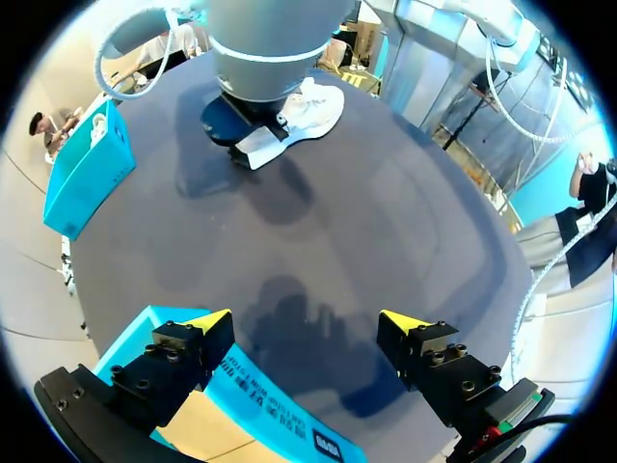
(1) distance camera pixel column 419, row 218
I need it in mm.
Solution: 348 mm
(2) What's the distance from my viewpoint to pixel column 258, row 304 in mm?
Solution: 282 mm
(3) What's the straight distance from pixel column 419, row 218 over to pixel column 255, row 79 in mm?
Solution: 353 mm
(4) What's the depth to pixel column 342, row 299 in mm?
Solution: 292 mm
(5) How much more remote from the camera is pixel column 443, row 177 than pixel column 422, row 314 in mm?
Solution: 105 mm
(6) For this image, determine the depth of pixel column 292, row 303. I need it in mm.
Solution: 286 mm
